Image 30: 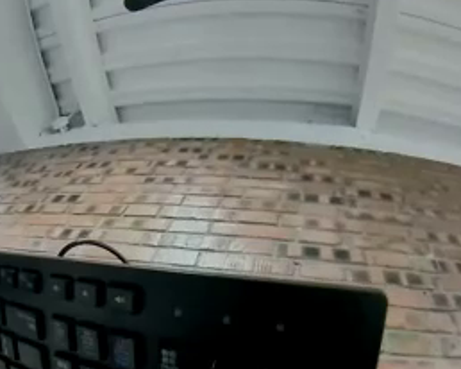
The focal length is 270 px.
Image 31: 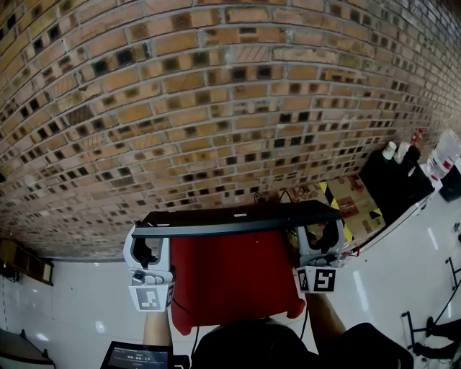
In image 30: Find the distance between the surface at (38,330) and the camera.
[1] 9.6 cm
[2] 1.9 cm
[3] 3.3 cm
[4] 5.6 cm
[1] 9.6 cm
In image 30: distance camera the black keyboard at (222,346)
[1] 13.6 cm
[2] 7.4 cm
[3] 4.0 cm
[2] 7.4 cm
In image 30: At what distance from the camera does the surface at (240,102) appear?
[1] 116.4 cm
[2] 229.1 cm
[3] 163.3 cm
[3] 163.3 cm
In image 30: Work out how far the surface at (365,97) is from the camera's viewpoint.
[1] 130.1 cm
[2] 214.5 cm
[1] 130.1 cm
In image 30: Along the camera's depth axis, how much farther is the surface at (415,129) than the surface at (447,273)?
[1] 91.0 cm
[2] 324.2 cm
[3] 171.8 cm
[1] 91.0 cm
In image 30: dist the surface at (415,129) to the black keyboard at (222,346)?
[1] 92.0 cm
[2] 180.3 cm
[2] 180.3 cm
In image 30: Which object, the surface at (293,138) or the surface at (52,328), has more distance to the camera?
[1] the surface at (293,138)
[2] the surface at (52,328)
[1] the surface at (293,138)
